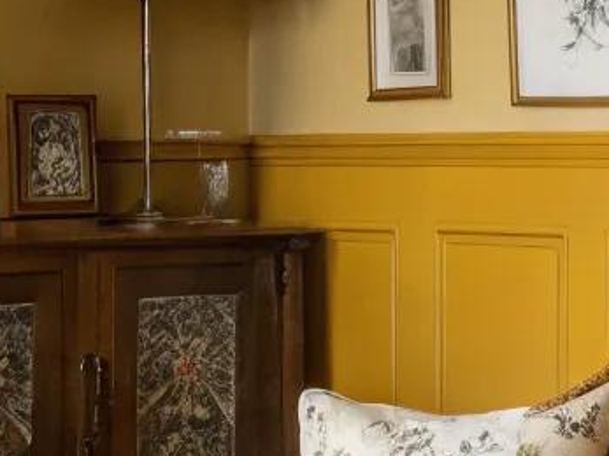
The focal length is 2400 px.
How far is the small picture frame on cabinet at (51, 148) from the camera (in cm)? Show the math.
Edge pixels: (51, 96), (51, 214)
Actual size ≈ 25.0 cm
Apparent size = 214 − 96 = 118 px
Depth = focal length × actual size ÷ apparent size = 2400 × 25.0 ÷ 118 = 508.5 cm
